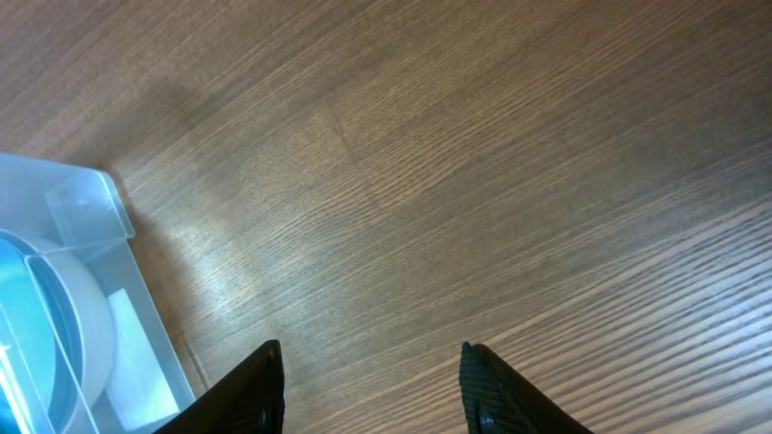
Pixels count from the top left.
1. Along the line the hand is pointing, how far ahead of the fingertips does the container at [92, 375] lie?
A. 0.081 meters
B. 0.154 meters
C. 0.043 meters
B
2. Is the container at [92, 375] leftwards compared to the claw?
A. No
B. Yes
B
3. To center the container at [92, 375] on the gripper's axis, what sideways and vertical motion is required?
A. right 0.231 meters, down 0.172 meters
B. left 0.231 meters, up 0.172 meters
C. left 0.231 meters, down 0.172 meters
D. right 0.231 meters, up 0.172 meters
C
